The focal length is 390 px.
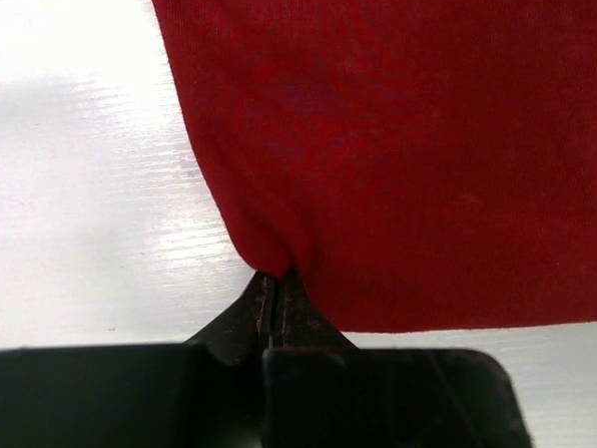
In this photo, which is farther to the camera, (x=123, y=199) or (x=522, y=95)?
(x=123, y=199)

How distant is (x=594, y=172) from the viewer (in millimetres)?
127

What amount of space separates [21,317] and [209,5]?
0.480 ft

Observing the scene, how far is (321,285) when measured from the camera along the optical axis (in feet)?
0.475

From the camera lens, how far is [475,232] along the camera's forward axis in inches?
5.34

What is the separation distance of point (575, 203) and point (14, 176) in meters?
0.198

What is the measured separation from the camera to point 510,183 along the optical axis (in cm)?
13.1

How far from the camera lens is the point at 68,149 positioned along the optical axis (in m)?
0.138

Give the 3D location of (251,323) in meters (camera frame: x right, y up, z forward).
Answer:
(-0.011, -0.023, 0.090)

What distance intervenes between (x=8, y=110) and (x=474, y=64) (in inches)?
6.08

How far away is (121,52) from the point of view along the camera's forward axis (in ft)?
0.415

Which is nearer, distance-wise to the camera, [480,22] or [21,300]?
[480,22]

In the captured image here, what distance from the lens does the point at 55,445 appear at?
0.029 metres

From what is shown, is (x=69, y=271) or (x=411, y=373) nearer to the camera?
(x=411, y=373)

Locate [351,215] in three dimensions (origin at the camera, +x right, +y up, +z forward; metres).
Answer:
(0.018, 0.003, 0.136)

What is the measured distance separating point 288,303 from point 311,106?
2.52 inches

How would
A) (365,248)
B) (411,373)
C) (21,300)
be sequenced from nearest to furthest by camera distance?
1. (411,373)
2. (365,248)
3. (21,300)

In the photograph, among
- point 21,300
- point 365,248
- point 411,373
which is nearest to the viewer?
point 411,373

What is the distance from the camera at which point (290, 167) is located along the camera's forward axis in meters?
0.132

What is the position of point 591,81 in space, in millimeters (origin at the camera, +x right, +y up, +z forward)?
(89, 43, 119)

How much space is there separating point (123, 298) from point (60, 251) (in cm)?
3.0

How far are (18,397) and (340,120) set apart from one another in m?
0.114

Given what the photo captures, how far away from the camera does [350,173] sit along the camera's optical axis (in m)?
0.132
